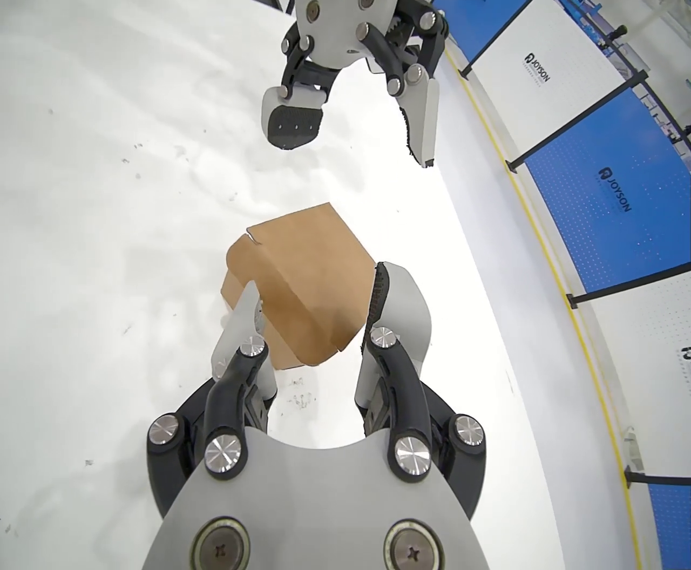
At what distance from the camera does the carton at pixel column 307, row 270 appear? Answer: I'd say 13.8 centimeters.
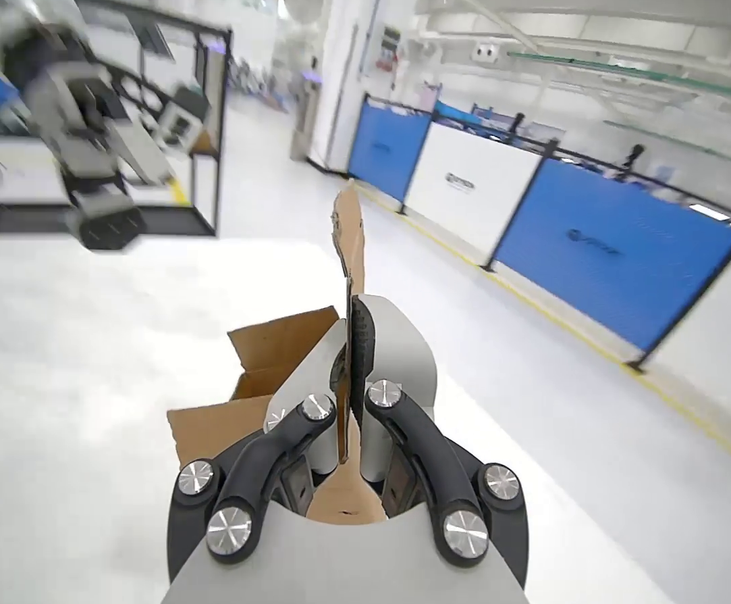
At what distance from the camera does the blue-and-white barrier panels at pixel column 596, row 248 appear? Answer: I'd say 223.9 centimeters.
